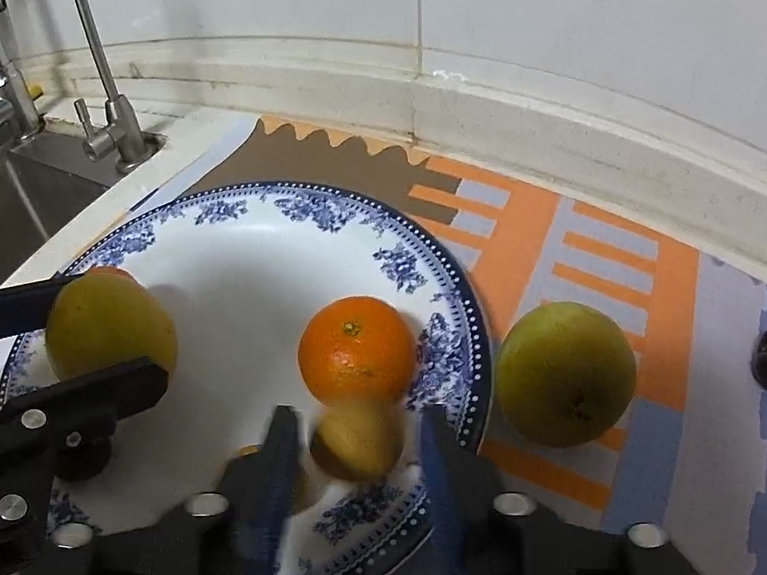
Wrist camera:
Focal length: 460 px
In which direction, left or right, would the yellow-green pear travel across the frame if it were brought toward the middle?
right
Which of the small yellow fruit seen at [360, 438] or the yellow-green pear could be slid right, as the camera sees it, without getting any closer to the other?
the small yellow fruit
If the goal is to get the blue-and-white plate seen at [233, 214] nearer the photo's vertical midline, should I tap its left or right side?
left
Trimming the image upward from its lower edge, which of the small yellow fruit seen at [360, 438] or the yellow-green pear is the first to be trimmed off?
the small yellow fruit
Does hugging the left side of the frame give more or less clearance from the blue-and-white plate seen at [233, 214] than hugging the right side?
less
